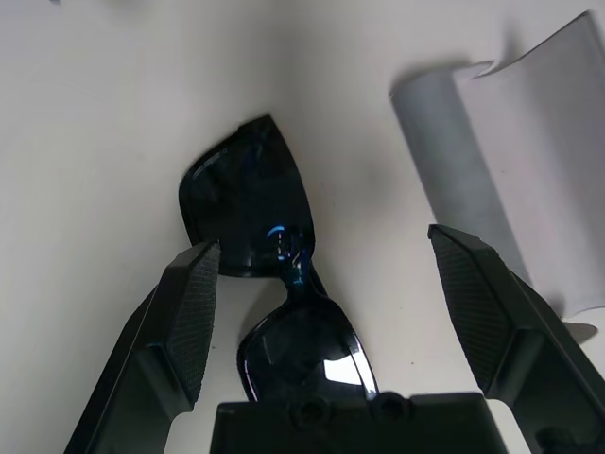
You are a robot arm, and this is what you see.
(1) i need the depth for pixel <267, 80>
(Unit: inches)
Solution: 7.9 inches
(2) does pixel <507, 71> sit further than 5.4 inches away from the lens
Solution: yes
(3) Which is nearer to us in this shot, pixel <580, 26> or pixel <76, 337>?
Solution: pixel <76, 337>
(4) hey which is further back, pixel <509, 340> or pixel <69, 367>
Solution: pixel <69, 367>
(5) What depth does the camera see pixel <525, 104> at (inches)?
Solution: 8.5 inches
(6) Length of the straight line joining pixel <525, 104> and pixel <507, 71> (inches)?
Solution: 0.9 inches
